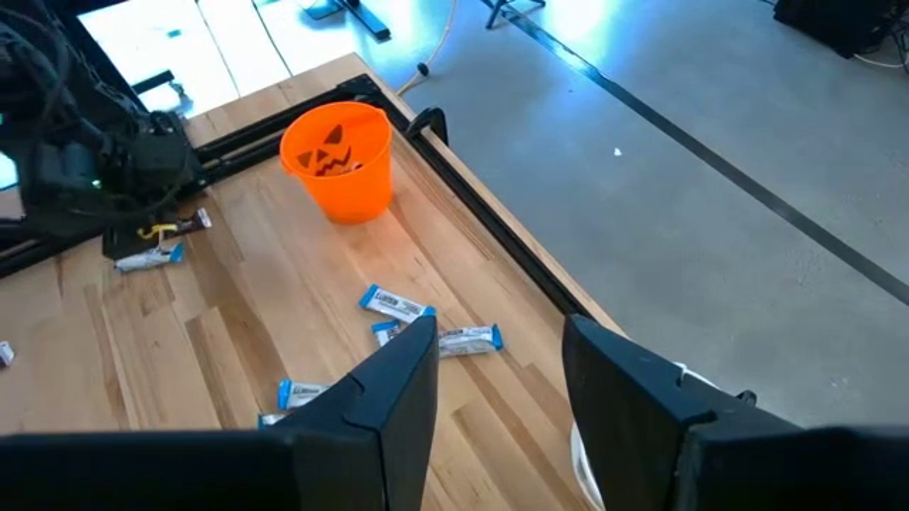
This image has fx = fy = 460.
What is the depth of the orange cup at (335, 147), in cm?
65.5
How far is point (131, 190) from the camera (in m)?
0.50
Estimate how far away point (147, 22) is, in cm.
264.6
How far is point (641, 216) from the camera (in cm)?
174.2
